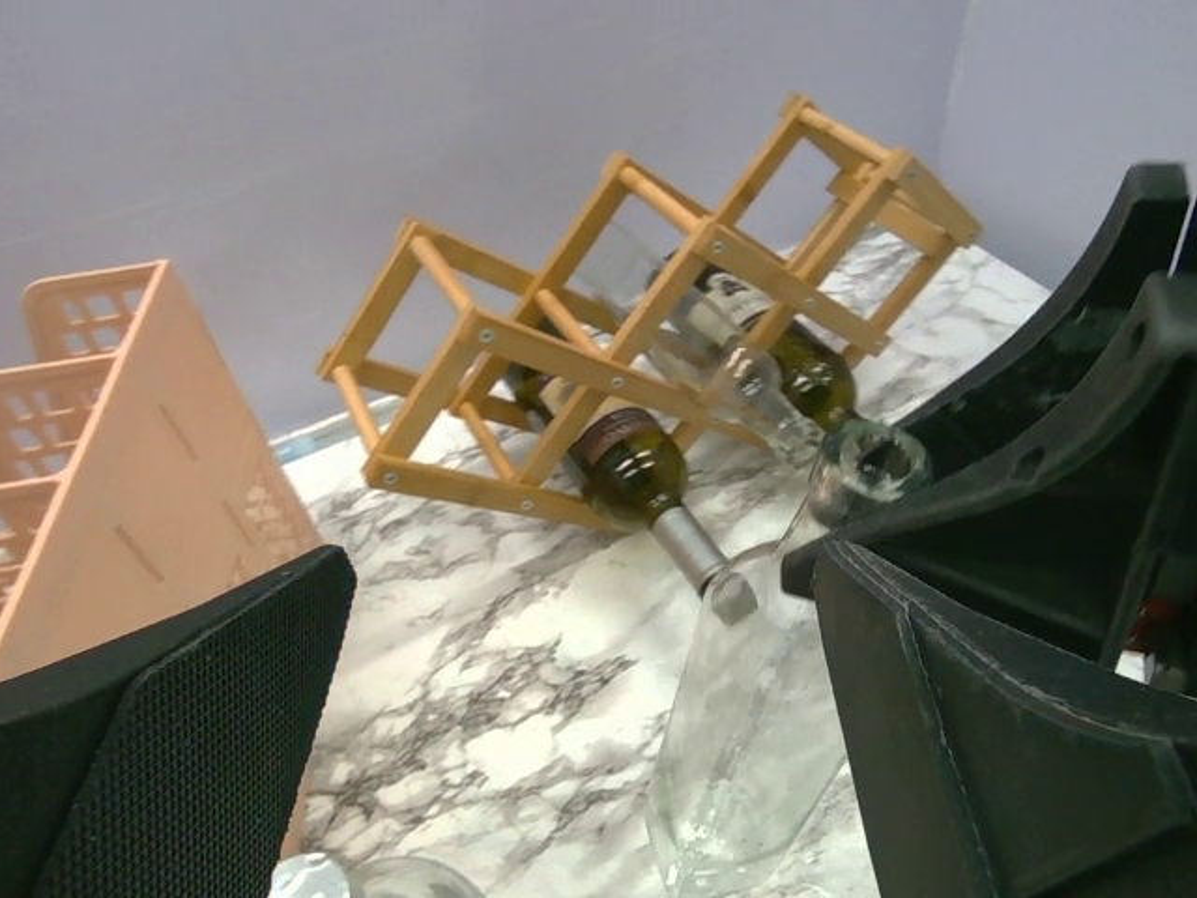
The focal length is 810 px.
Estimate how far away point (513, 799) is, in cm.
49.4
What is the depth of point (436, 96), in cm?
61.5
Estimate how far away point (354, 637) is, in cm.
58.5
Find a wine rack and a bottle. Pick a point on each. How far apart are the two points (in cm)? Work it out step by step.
Wine rack: at (885, 188), depth ≈ 53.3 cm
Bottle: at (627, 466), depth ≈ 54.2 cm
Offset in the image plane ≈ 25.1 cm
Depth offset = 54.2 - 53.3 = 0.9 cm
Total distance = sqrt(offset in the image plane^2 + depth offset^2) = sqrt(25.1^2 + 0.9^2) = 25.1 cm
